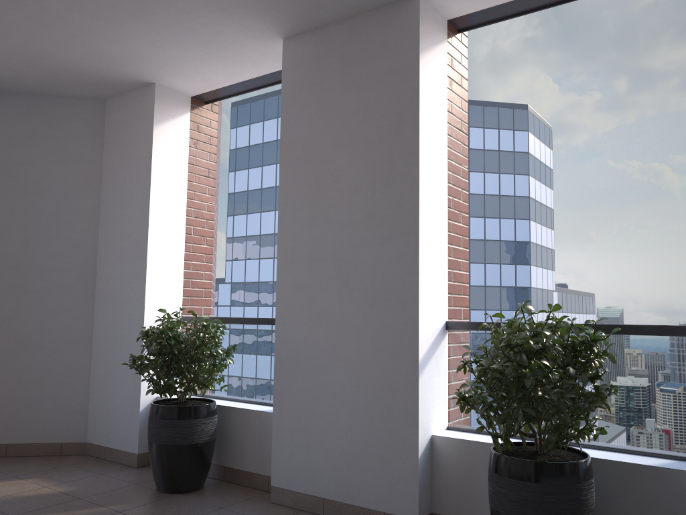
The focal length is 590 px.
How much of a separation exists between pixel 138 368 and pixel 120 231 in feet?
4.30

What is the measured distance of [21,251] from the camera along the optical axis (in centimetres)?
476

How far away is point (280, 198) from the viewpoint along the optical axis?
3750 millimetres

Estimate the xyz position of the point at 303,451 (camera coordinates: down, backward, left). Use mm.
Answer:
(1132, -3467, 233)

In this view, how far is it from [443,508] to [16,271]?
12.2 ft

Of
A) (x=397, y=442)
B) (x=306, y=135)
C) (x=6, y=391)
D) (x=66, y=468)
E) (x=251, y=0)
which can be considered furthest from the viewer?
(x=6, y=391)

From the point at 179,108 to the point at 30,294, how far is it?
6.24 feet

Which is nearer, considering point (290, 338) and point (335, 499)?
point (335, 499)

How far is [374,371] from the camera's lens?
3.24 m

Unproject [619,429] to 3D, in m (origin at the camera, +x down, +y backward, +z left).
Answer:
(0.82, -2.83, -1.32)

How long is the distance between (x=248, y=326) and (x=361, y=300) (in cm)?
126

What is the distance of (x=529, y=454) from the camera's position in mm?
2554

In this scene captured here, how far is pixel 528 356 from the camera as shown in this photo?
235cm

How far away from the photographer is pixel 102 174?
492cm

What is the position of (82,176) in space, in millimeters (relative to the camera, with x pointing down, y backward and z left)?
(-670, -4892, 2143)

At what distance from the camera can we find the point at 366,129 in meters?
3.41

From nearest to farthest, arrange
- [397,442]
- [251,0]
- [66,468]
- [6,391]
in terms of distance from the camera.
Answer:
[397,442] → [251,0] → [66,468] → [6,391]

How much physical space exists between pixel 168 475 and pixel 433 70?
291 centimetres

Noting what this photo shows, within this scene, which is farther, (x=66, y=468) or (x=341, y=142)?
(x=66, y=468)

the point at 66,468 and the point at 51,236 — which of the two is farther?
the point at 51,236

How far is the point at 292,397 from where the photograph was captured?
3.55 m

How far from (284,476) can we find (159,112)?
2874 millimetres

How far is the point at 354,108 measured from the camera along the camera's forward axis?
348 cm
